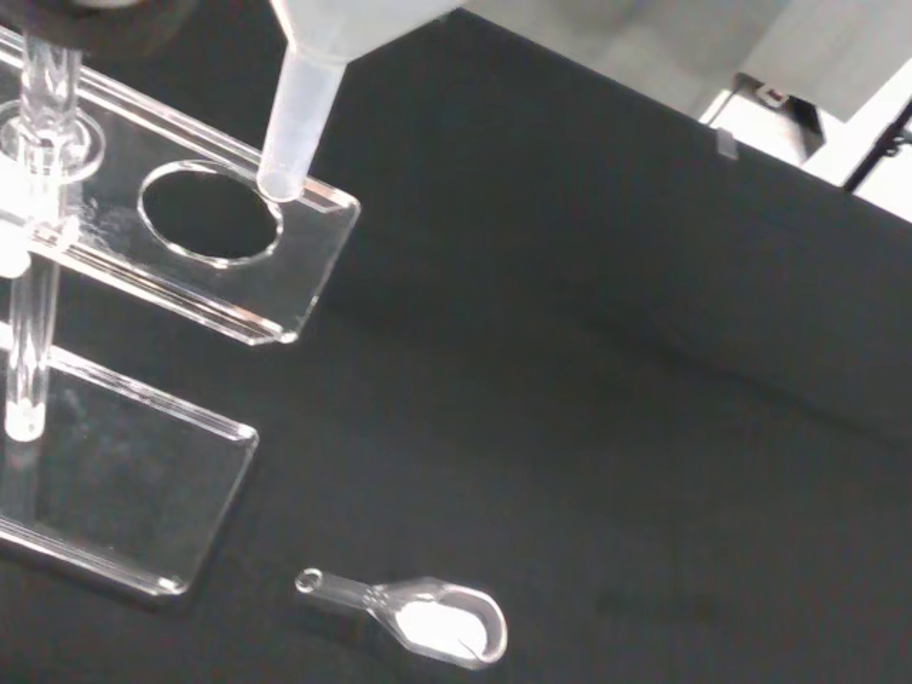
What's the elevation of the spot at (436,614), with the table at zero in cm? About 1.6 centimetres.
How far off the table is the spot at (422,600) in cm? About 2.2 centimetres.
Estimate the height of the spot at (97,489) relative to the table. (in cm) About 0.0 centimetres.
